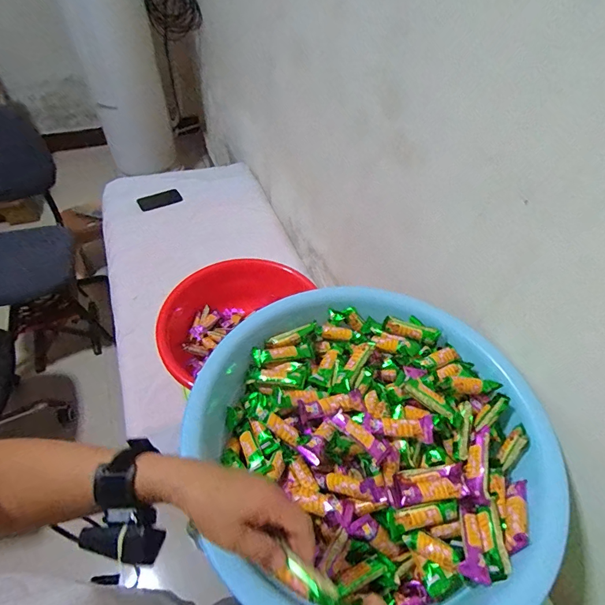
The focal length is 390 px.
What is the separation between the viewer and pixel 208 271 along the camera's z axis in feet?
3.21

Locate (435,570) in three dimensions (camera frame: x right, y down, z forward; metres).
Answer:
(0.151, 0.303, 0.446)

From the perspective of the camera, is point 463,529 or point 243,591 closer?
point 243,591

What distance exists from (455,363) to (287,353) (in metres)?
0.25

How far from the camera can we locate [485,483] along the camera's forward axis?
18.69 inches

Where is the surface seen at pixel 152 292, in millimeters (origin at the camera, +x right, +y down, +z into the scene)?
(-475, -30, 1248)

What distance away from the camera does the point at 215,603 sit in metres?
1.15

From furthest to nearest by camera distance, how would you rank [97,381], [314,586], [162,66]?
[162,66], [97,381], [314,586]

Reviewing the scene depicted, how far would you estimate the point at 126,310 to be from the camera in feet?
4.03

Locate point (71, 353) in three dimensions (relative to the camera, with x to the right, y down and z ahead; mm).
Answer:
(-998, 221, 1699)

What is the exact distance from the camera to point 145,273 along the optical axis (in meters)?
1.31

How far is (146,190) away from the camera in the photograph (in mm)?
1591

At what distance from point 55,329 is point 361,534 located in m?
1.58

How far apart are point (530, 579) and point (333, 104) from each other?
1012mm

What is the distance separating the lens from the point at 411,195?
0.74 m

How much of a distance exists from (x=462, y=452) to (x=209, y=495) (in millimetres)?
341

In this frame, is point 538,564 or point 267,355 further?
point 267,355

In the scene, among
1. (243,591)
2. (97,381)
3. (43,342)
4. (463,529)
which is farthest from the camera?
(97,381)

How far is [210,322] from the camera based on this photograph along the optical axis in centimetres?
96.1

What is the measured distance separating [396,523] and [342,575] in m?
0.09

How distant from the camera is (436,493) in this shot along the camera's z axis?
1.561 feet

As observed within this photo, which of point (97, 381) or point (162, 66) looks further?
point (162, 66)

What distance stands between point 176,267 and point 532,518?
1.22 meters
